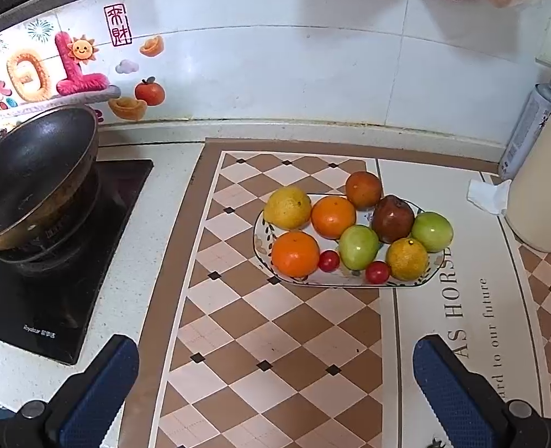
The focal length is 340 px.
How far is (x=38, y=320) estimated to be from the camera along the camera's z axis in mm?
411

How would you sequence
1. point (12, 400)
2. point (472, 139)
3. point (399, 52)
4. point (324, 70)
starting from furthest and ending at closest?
point (472, 139), point (324, 70), point (399, 52), point (12, 400)

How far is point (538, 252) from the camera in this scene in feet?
1.546

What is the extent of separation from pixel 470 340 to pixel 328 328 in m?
0.203

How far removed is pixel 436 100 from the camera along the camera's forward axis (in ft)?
1.792

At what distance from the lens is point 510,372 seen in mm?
351

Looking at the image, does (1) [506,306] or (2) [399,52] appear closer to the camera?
(1) [506,306]

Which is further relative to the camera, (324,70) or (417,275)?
(324,70)

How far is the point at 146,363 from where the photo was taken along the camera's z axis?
38.5 centimetres

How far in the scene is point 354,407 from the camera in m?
0.348

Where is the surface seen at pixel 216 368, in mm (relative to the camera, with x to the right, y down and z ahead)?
(-72, 176, 383)

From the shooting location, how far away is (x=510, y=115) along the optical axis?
53.2cm

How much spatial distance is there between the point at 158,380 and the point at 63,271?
0.811ft

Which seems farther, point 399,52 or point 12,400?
point 399,52

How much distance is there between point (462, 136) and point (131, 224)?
649 mm

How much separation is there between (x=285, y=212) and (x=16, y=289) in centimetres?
47.1

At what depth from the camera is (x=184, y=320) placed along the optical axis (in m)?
0.424

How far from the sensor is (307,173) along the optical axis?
590 millimetres

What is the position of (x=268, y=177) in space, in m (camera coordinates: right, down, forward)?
(-0.013, -0.082, 0.588)

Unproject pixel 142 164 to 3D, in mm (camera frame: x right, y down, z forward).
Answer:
(-259, -117, 621)

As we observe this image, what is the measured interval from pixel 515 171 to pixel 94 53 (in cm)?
83.8

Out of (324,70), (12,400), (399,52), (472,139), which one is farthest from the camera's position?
(472,139)

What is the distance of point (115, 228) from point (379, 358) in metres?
0.449
